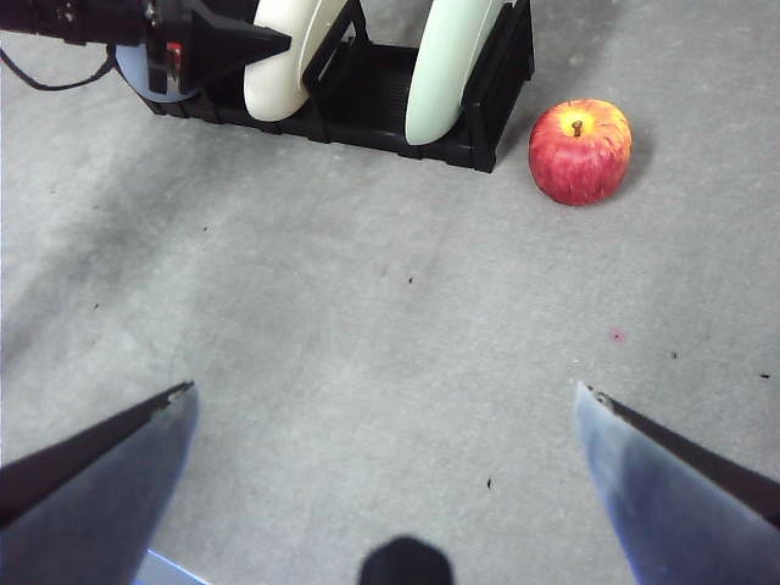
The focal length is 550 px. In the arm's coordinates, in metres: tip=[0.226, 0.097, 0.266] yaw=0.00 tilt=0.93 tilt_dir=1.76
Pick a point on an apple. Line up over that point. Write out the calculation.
Apple: at (581, 151)
Spot straight below the gripper: (490, 532)
Gap right in the picture ≈ 0.086 m
Gap up in the picture ≈ 0.229 m
Picture right, in the arm's axes = (cos(yaw), sin(yaw)) = (cos(0.00), sin(0.00)) = (1.000, 0.000)
Picture up, in the arm's axes = (-sin(yaw), cos(yaw)) = (0.000, 1.000)
Move = gap right · picture right + gap up · picture up = 0.086 · (1.000, 0.000) + 0.229 · (0.000, 1.000) = (0.086, 0.229) m
Target = tip + move = (0.226, 0.097) + (0.086, 0.229) = (0.312, 0.326) m
Length of the move = √(0.086² + 0.229²) = 0.245 m
Already lined up (within 0.02 m)? 0.245 ≥ 0.02, so no
